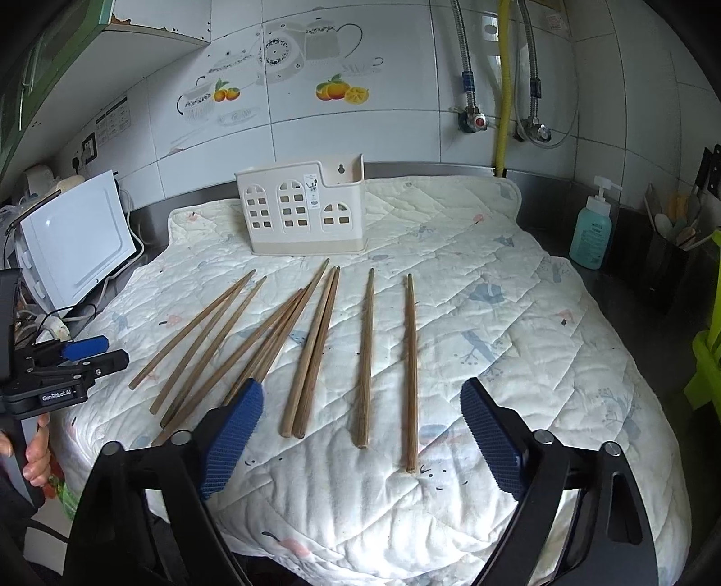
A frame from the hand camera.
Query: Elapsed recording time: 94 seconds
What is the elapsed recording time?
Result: The elapsed recording time is 94 seconds.
Query: The spot at column 243, row 351 or the cream utensil holder near column 300, row 212: which one is nearer the camera?
Result: spot at column 243, row 351
Query: What's the as-the-crow-flies distance from the quilted mat near column 518, row 316 to the cream utensil holder near column 300, row 212? [cm] Digits only.
Result: 31.8
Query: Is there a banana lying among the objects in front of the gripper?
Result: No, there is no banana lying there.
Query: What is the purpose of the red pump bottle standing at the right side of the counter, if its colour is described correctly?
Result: The pump bottle is teal, not red.
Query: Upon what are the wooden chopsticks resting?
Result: On a quilted cloth.
